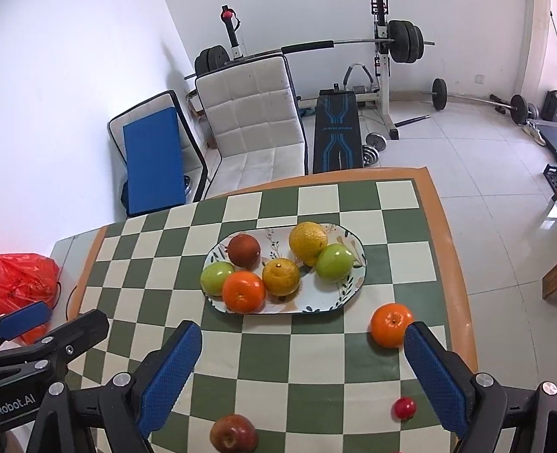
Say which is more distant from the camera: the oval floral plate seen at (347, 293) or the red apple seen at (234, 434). The more distant is the oval floral plate.
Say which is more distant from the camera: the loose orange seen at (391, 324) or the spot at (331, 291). The more distant is the spot at (331, 291).
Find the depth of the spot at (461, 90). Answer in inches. 71.1 in or so.
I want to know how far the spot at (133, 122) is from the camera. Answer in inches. The depth is 40.7 in.
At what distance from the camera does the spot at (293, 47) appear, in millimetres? Close to 1463 mm.
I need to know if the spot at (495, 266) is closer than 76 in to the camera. yep
